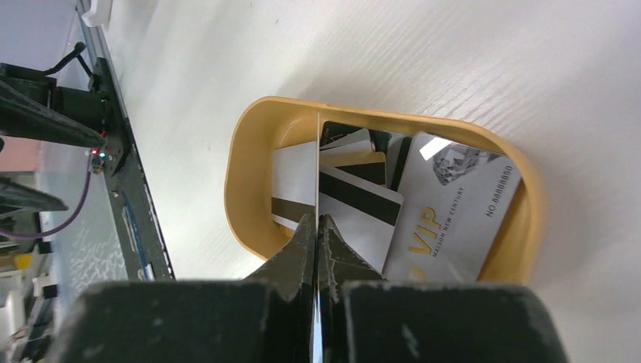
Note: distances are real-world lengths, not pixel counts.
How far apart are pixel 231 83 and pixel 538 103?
0.816 feet

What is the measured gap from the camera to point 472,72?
17.1 cm

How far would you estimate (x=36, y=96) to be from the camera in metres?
0.421

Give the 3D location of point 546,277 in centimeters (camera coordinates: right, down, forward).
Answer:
(10.3, 4.4, 15.0)

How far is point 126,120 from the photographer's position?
0.480 meters

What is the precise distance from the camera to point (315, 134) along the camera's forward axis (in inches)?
9.18

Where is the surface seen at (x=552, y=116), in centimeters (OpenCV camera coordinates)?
(10.4, -2.9, 14.9)

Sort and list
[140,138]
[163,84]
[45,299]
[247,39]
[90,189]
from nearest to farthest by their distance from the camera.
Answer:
[247,39] < [163,84] < [140,138] < [90,189] < [45,299]

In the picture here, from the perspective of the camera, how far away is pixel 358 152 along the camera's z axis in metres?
0.202

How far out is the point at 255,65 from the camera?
287mm

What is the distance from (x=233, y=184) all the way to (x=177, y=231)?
180 mm

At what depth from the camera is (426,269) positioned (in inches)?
6.88

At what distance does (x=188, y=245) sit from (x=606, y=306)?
0.346 m

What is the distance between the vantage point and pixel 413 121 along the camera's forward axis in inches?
5.96

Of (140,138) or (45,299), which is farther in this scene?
(45,299)

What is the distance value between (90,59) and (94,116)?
0.166 meters

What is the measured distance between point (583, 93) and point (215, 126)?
28.5 centimetres

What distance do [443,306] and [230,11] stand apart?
34.2cm

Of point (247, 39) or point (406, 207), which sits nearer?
point (406, 207)

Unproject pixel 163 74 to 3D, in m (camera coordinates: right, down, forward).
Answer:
(-0.189, -0.129, 0.402)

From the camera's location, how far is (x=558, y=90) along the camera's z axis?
148 mm

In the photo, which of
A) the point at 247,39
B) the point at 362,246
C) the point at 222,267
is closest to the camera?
the point at 362,246

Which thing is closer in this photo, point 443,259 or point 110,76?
point 443,259
